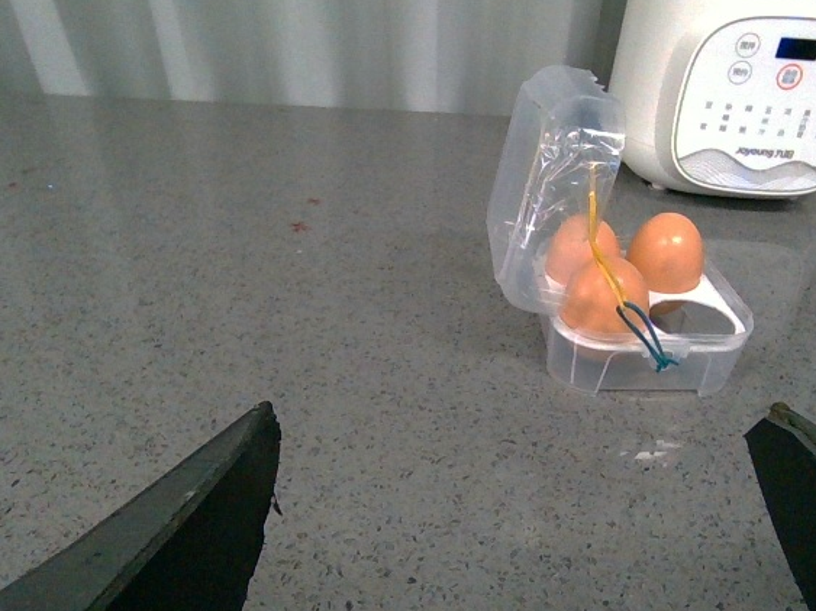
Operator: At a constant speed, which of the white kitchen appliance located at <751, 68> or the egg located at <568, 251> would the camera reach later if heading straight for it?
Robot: the white kitchen appliance
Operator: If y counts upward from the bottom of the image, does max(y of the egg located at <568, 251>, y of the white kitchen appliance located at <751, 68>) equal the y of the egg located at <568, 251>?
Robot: no
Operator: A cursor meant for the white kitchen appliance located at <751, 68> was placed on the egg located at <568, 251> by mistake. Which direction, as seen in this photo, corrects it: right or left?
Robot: right
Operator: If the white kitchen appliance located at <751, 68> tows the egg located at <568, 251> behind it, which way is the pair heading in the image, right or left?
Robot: right
